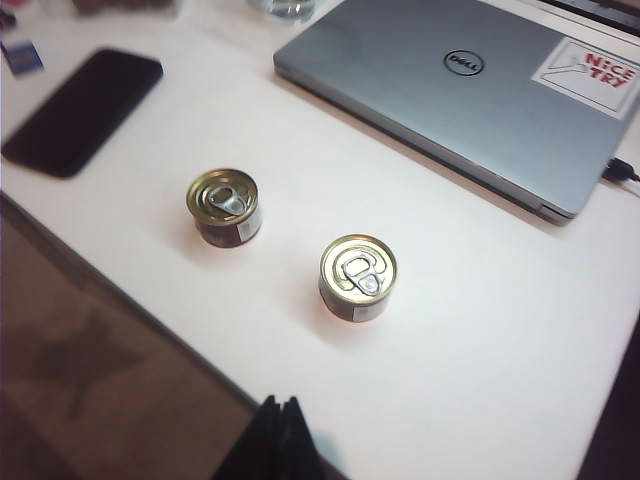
Q1. Give me the side offset to the phone, measured from the fingertips.
A1. Left by 0.24 m

Q2. How deep is the phone relative to the fingertips, in the gripper's pointing direction?
A2. 0.33 m

